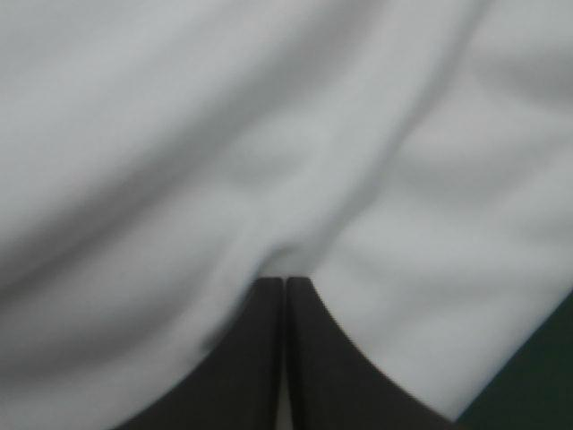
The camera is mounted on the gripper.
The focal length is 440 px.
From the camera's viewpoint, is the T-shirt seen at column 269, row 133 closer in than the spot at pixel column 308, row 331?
No
